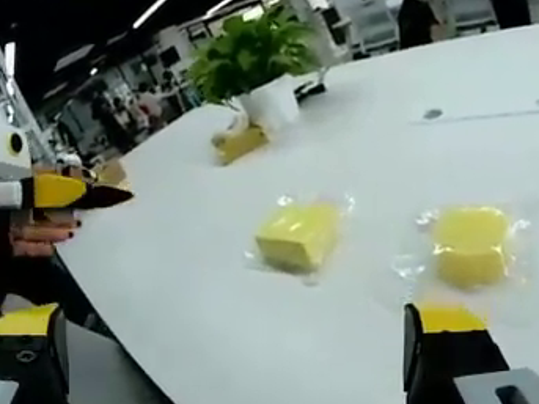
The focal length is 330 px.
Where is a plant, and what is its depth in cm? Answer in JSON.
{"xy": [261, 51], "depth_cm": 79.9}
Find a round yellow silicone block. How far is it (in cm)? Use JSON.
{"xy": [469, 233], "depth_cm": 23.9}
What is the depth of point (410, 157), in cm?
45.7
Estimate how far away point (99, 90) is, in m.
5.238
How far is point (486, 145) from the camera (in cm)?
37.2
